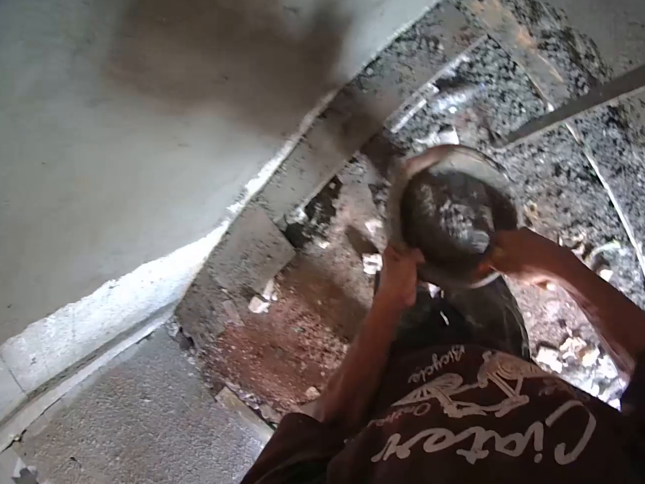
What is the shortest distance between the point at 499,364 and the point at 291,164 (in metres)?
1.31

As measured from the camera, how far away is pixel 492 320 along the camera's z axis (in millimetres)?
528

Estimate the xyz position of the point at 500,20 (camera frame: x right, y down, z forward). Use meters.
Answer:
(0.612, -0.842, 0.770)

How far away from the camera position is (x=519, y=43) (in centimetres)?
75.1

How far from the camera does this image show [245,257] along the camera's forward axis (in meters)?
1.79

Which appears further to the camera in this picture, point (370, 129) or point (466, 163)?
point (370, 129)

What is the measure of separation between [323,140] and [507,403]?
1260 millimetres

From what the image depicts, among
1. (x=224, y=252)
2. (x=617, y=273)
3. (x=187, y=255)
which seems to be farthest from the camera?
(x=224, y=252)

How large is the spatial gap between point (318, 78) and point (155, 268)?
114.0 cm

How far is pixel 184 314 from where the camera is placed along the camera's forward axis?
2.38m

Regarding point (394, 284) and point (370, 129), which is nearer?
point (394, 284)

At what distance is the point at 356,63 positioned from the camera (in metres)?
1.01

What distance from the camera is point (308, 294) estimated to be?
1686 millimetres

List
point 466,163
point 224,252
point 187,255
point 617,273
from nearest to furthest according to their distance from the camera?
point 466,163 < point 617,273 < point 187,255 < point 224,252

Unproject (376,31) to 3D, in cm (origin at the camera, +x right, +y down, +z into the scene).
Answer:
(14.0, -68.3, 81.2)

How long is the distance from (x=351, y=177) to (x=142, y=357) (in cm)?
223.9

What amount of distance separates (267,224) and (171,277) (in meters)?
0.67

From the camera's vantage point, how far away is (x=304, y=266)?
1.63 m

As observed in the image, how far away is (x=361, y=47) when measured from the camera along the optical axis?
882 millimetres

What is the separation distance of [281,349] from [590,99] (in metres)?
1.90

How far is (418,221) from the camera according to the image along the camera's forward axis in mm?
547

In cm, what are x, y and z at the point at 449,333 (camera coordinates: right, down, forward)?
(23.3, 17.5, 52.4)
